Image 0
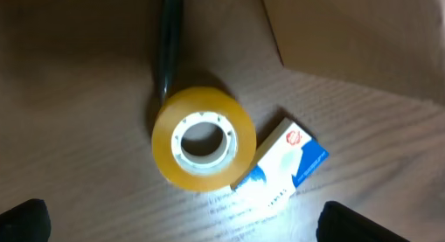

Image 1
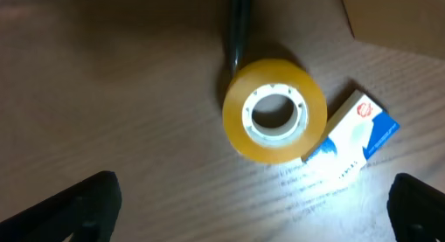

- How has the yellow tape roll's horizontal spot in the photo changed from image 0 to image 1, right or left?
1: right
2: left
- 1
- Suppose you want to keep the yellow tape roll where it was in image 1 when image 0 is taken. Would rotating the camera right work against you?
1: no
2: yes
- 2
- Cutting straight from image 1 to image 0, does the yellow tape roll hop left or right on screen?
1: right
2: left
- 2
